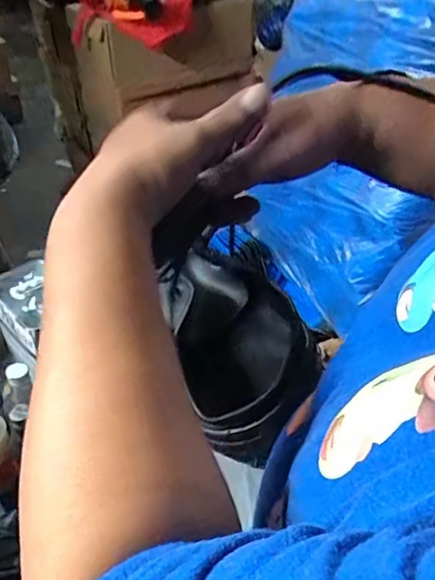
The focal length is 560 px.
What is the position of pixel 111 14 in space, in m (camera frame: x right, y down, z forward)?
(-0.176, -0.450, 0.973)

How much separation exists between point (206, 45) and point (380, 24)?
50.5 cm

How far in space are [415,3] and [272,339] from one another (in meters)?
0.45

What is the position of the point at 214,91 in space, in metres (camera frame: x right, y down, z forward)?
(-0.006, -0.393, 1.167)

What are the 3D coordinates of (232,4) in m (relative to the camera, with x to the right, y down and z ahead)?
(0.029, -0.560, 1.176)

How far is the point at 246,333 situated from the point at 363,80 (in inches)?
7.76

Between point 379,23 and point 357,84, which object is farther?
point 379,23

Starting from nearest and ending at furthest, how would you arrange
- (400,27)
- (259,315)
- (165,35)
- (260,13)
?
(259,315) < (400,27) < (165,35) < (260,13)

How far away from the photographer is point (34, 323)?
2.708ft

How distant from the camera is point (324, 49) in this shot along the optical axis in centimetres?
75.4

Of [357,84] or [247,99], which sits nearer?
[247,99]

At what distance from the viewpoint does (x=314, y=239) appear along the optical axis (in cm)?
82.8

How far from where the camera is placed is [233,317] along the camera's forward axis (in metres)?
0.45

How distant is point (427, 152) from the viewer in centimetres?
38.6

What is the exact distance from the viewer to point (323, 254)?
0.82 m

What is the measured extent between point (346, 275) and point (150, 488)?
25.08 inches

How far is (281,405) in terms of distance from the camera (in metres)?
0.38

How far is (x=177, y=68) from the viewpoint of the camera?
3.587ft

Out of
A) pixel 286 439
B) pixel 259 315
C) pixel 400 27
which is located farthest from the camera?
pixel 400 27

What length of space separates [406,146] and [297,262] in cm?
50.6

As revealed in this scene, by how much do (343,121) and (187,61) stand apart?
0.81m

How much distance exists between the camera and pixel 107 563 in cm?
16.6

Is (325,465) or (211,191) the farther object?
(211,191)
